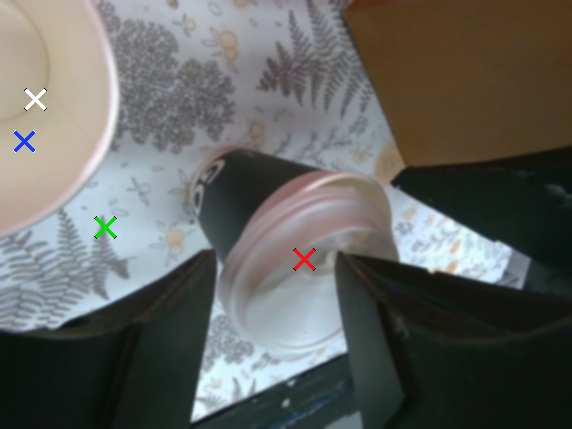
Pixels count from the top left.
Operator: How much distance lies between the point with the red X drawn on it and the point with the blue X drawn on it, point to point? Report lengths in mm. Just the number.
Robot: 121
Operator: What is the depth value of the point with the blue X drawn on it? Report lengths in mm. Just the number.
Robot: 137
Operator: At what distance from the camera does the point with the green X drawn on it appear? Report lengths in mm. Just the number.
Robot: 215
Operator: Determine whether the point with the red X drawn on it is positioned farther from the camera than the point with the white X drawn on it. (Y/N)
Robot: N
